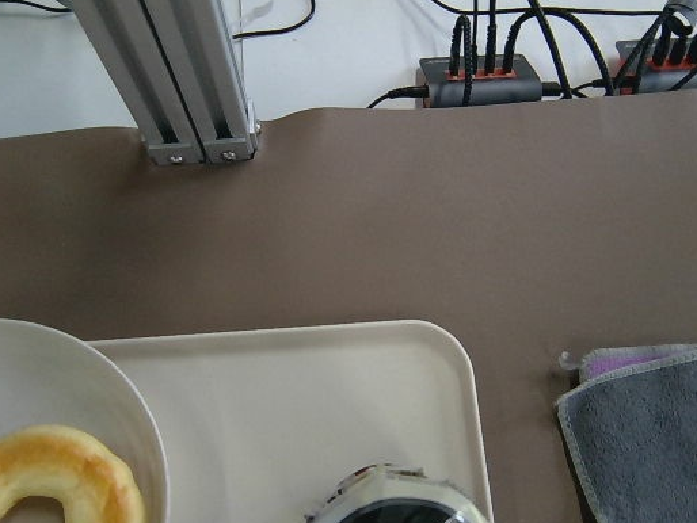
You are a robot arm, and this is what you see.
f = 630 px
[request] how far away is pixel (587, 412) from the tray located at (327, 416)
Reply in plain English.
[reply] Roughly 14.5 centimetres in a straight line.
[request] Quick one: depth of the tray located at (327, 416)? Reply in plain English.
[reply] About 35.1 centimetres from the camera.
[request] When you look at this photo, can you tell me which of the two, pixel (421, 99) or pixel (117, 241), is positioned farther away from the camera that took it? Reply in plain English.
[reply] Pixel (421, 99) is more distant.
[request] Which of these is closer to the viewer: pixel (98, 14) or pixel (587, 412)? Reply in plain English.
[reply] The closer one is pixel (98, 14).
[request] Please tell me the depth of pixel (65, 320) as seen from the camera. Reply in plain English.
[reply] 36.9 centimetres, roughly.
[request] How far away does pixel (23, 186) sit from the point where this was shot? Reply in plain English.
[reply] Depth: 39.9 centimetres.
